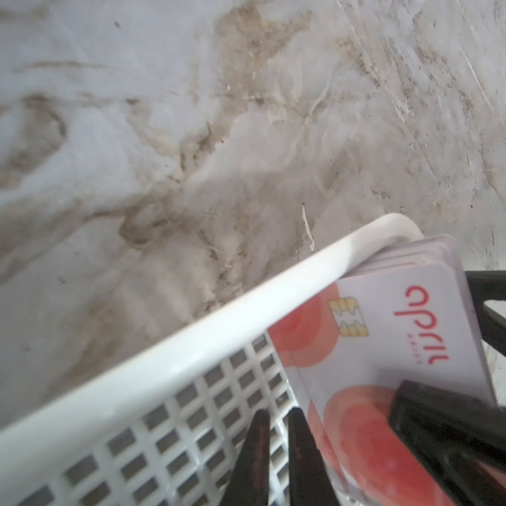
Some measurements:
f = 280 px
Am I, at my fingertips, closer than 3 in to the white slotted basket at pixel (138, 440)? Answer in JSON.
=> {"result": true}
